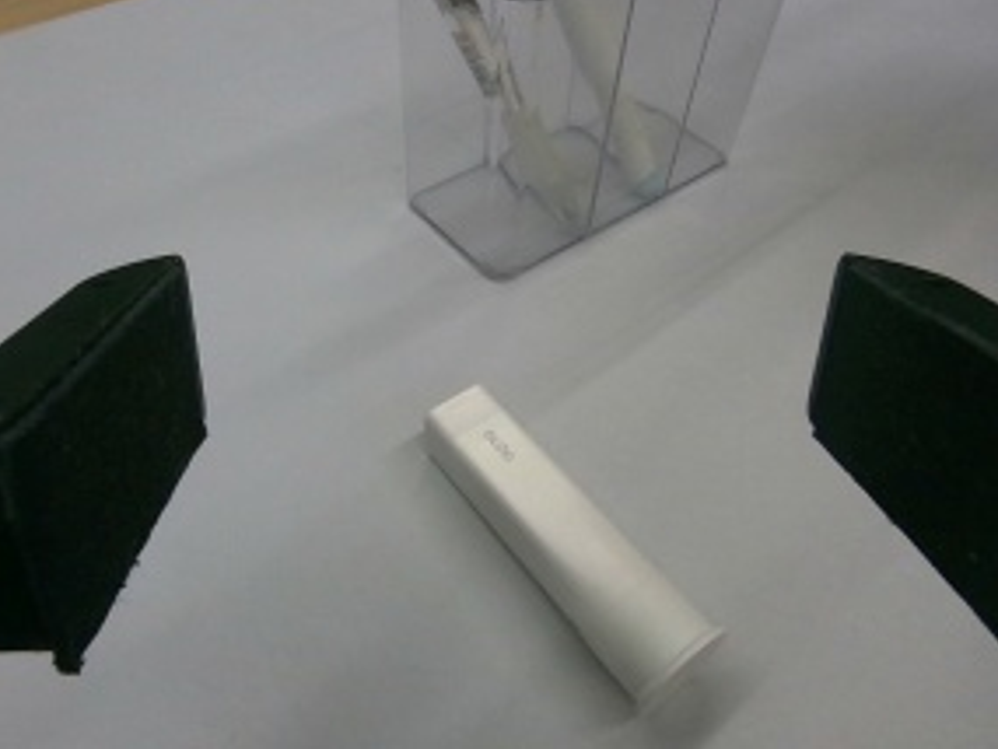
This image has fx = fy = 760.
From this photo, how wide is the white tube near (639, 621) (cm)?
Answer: approximately 2.1 centimetres
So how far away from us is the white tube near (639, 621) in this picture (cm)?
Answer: approximately 16.9 centimetres
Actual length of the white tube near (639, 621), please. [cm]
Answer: approximately 8.9 centimetres
